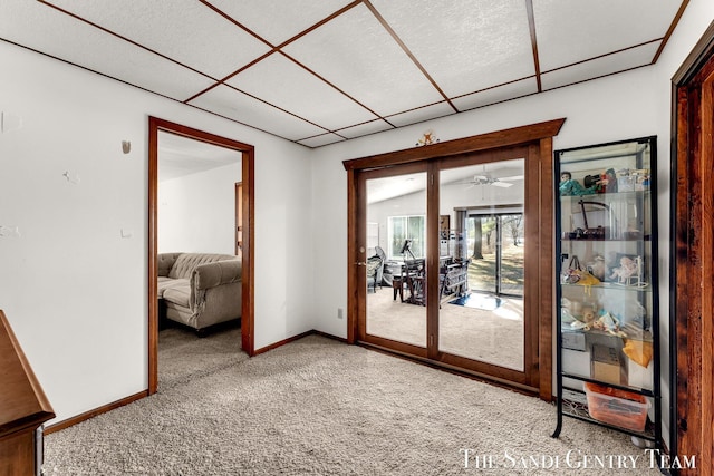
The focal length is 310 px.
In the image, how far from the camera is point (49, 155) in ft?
6.61

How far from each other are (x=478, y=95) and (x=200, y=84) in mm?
2177

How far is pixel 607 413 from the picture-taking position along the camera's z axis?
1.95 meters

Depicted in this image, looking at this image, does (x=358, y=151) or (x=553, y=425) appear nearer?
(x=553, y=425)

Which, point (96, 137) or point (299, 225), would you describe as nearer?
point (96, 137)

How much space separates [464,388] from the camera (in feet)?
8.50

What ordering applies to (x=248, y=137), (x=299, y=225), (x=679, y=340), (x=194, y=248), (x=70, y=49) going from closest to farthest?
(x=679, y=340), (x=70, y=49), (x=248, y=137), (x=299, y=225), (x=194, y=248)

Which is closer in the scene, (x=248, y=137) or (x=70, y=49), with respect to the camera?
(x=70, y=49)

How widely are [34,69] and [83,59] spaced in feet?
0.90

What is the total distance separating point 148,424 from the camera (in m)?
2.10

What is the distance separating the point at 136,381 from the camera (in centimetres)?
242

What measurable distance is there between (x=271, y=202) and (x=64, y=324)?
2003mm

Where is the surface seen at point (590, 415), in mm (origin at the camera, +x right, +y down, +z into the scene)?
(1511, 1147, 2004)

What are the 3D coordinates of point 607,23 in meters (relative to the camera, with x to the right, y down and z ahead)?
(1.36, -1.16, 1.68)

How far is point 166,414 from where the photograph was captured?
2.22 m

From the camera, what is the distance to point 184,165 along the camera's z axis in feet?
17.0

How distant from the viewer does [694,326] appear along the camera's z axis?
4.98 ft

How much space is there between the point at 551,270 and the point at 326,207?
2.49 m

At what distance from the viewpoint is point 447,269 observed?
121 inches

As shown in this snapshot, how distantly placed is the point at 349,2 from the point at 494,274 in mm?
2346

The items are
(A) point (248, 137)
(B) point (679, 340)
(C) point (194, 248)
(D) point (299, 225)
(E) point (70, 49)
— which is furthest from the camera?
(C) point (194, 248)

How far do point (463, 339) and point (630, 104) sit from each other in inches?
88.2

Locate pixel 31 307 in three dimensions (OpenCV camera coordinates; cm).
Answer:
(-205, 44, 195)
